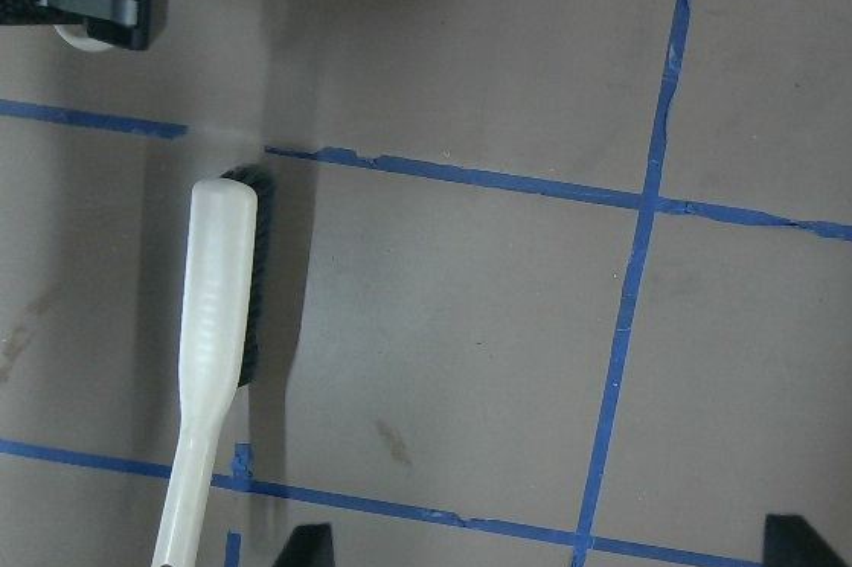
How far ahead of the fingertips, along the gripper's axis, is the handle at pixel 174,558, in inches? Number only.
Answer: 9.7
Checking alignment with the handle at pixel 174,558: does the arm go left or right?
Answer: left
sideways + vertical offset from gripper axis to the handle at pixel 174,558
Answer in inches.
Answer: 7.9 to the left and 5.4 down
